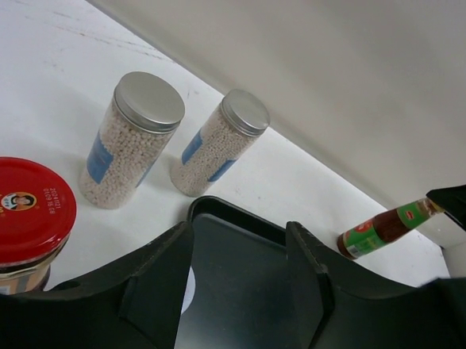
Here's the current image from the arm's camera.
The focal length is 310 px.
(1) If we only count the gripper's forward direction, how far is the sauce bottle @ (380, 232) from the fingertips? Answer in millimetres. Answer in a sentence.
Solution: The gripper's remaining advance to be level with the sauce bottle @ (380, 232) is 198 millimetres.
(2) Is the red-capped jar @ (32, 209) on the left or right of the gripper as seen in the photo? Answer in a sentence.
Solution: With respect to the fingers, the red-capped jar @ (32, 209) is located on the left.
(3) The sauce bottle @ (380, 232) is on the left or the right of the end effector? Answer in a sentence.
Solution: Aligning the TCP with the sauce bottle @ (380, 232) requires a shift to the right.
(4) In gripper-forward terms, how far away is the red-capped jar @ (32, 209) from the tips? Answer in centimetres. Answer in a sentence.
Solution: The gripper's remaining advance to be level with the red-capped jar @ (32, 209) is 2.2 centimetres.
